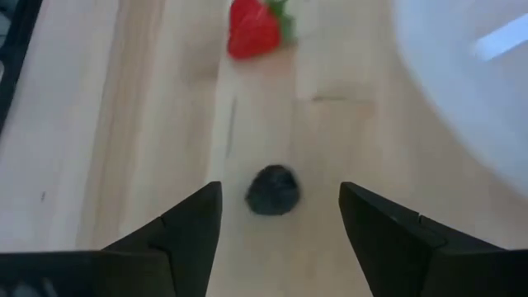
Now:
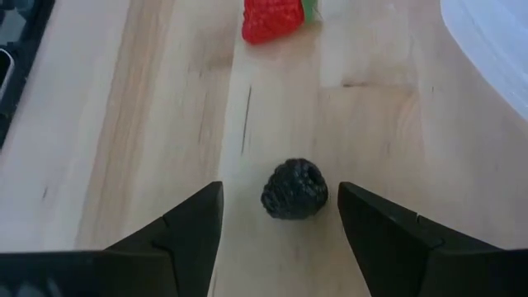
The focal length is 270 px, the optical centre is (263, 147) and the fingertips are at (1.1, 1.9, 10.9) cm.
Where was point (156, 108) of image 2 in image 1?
[148, 116]
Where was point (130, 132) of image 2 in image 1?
[124, 137]
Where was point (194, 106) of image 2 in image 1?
[183, 115]
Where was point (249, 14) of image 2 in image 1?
[234, 32]
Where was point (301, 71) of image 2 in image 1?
[279, 85]
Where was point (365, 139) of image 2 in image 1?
[333, 146]
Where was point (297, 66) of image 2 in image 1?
[276, 80]
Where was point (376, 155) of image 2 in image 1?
[341, 160]
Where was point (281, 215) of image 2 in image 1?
[262, 212]
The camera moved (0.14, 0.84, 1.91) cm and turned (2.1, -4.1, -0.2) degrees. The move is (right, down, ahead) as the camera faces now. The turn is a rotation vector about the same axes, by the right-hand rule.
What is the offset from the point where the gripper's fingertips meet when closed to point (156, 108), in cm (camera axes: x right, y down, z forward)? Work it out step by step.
In image 1: (148, 116)
Lens distortion: small
With the camera's turn undone = (148, 116) rotated by (-2.1, 4.1, 0.2) degrees = (171, 126)
Disparity in y = 126 − 108 = 18 px
Pixels from centre = 126 − 147 = -21 px
Depth = (focal length × move down − pixels from centre × move ahead) / disparity = (270 × 0.84 − (-21) × 1.91) / 18 = (226.8 − (-40.11)) / 18 = 266.91 / 18 = 14.8 cm
Right of the camera = (x − centre x) × depth / focal length = (156 − 263) × 14.8 / 270 = -5.9 cm
Down from the camera = (y − centre y) × depth / focal length = (108 − 147) × 14.8 / 270 = -2.1 cm
From the fingertips = (right, down, depth) − fingertips = (-5.9, -2.1, 14.8) − (1.1, 1.9, 10.9) = (-7.0, -4.0, 3.9) cm
Between the fingers? no
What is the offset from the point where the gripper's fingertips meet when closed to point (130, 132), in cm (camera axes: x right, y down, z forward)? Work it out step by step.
In image 1: (124, 137)
Lens distortion: small
With the camera's turn undone = (124, 137) rotated by (-2.1, 4.1, 0.2) degrees = (148, 147)
Disparity in x = 148 − 130 = 18 px
Pixels from centre = 148 − 263 = -115 px
Depth = (focal length × move right − pixels from centre × move ahead) / disparity = (270 × 0.14 − (-115) × 1.91) / 18 = (37.8 − (-219.65)) / 18 = 257.45 / 18 = 14.3 cm
Right of the camera = (x − centre x) × depth / focal length = (130 − 263) × 14.3 / 270 = -7.0 cm
Down from the camera = (y − centre y) × depth / focal length = (132 − 147) × 14.3 / 270 = -0.8 cm
From the fingertips = (right, down, depth) − fingertips = (-7.0, -0.8, 14.3) − (1.1, 1.9, 10.9) = (-8.1, -2.7, 3.4) cm
Between the fingers? no
